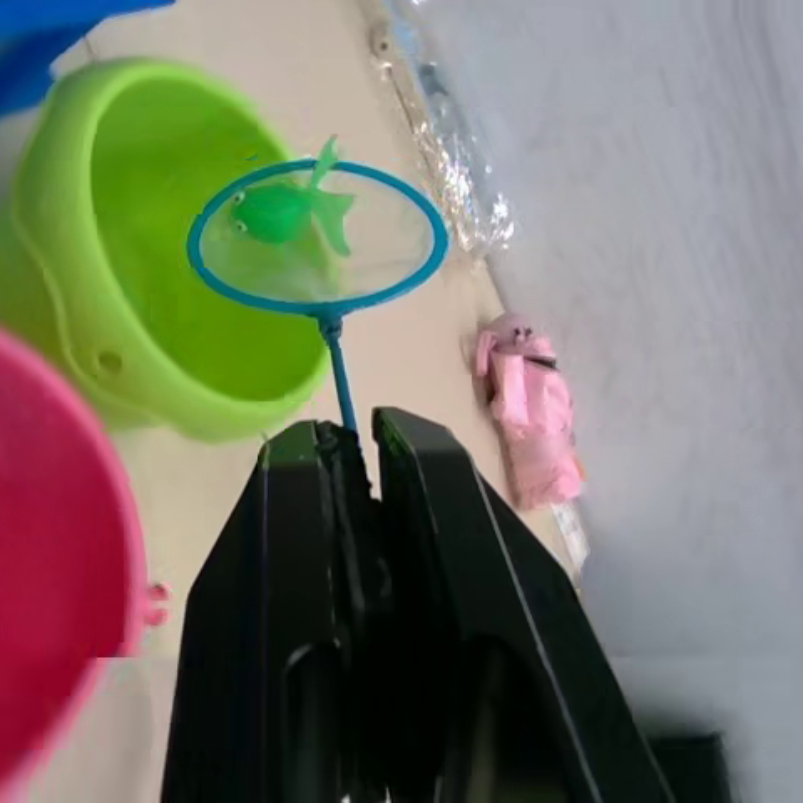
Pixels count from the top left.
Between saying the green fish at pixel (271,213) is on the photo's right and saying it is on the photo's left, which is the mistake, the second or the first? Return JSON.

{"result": "the first"}

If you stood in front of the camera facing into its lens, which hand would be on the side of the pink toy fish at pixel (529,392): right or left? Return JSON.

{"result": "left"}

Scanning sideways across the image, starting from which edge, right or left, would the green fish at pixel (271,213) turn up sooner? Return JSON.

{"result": "left"}

